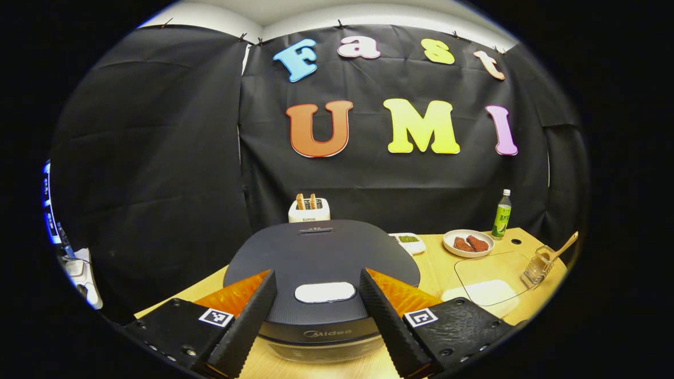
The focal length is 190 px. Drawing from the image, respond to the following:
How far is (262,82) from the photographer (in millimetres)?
775

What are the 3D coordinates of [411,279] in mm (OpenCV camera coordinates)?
(76, 101, 152)

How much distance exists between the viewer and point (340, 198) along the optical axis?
80.2 centimetres

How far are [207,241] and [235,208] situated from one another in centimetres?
23.7

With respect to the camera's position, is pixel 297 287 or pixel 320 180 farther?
pixel 320 180

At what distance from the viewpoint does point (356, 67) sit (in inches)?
28.88

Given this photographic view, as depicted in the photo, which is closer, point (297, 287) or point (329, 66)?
point (297, 287)

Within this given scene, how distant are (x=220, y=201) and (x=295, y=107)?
24.47 inches

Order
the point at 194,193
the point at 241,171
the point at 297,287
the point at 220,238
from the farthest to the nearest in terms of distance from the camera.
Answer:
the point at 241,171 → the point at 220,238 → the point at 194,193 → the point at 297,287

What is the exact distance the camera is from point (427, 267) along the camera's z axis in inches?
17.37

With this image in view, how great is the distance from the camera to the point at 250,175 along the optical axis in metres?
0.83

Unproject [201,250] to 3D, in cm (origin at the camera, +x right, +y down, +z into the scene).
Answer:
(-61.3, 31.4, 62.1)

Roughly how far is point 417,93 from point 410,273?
2.923 ft

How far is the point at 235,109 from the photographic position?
0.75 metres

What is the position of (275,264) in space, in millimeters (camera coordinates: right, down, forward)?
(-68, 97, 184)

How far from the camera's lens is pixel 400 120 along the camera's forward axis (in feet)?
2.44

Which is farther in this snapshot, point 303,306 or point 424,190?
point 424,190

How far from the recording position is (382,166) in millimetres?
773

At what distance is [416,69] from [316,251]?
1029 millimetres

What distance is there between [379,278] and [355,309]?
35 millimetres

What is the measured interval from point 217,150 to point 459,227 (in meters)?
1.23

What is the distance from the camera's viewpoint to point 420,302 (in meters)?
0.08

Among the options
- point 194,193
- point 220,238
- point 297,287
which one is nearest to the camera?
point 297,287
